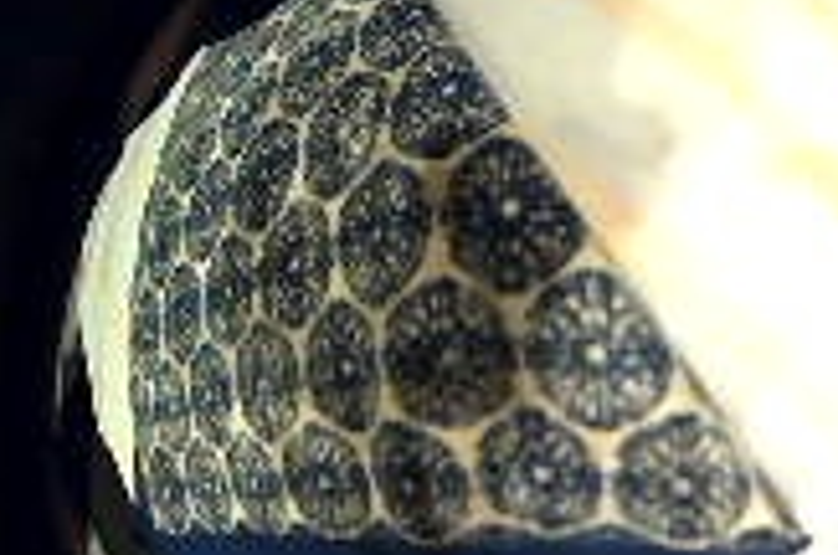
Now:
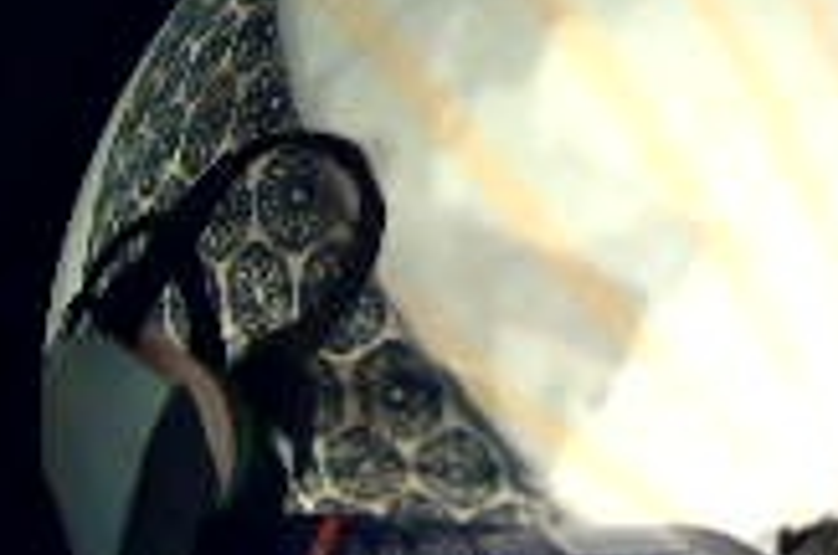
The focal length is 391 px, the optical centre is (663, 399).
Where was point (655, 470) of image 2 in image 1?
out of view
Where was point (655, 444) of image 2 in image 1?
out of view
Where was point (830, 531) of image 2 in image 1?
out of view
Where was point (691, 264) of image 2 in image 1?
out of view
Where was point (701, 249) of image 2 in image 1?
out of view
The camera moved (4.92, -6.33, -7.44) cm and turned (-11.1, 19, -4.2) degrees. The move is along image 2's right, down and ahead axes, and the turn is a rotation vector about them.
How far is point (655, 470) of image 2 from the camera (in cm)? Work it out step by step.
Match in image 1: out of view, so can't triangulate
Estimated depth ≈ 23.5 cm
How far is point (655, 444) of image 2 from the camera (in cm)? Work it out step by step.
Match in image 1: out of view, so can't triangulate
Estimated depth ≈ 22.7 cm
